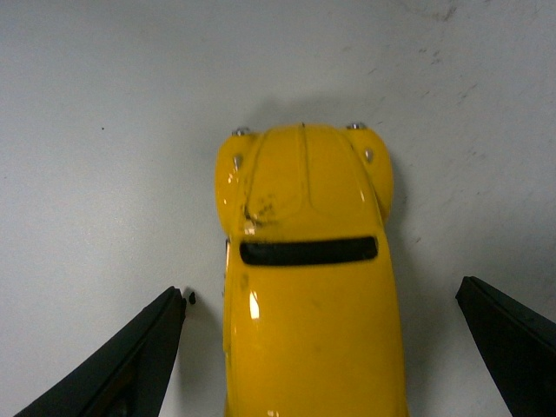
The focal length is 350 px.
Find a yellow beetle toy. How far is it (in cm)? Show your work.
Pixel: (308, 270)
Edges: (224, 275), (392, 268)
Apparent span = sqrt((392 - 224)**2 + (275 - 268)**2) = 168 px
True span ~ 3.9 cm
Depth = focal length * true span / apparent span = 350 * 3.9 / 168 = 8.1 cm
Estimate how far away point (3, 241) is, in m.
0.106
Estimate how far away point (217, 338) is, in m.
0.101
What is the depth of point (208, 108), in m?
0.112
